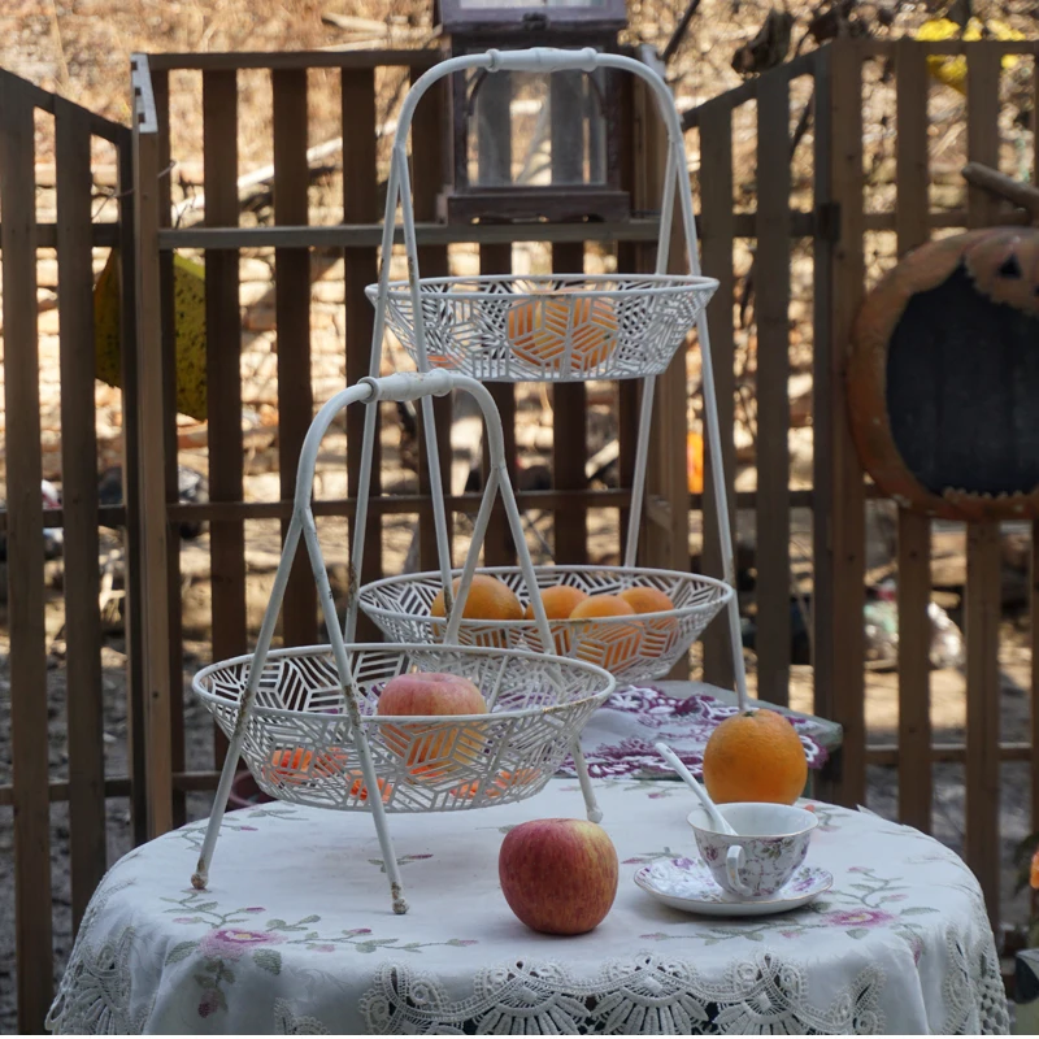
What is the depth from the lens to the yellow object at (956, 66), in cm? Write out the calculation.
Opposite edges: (916, 38), (1023, 38)
Physical size across the line of sight ≈ 27.5 cm
Size in the image = 1023 - 916 = 107 px
Focal length ≈ 1510 px
Distance = focal length · physical size / size in the image = 1510 · 27.5 / 107 = 388.1 cm
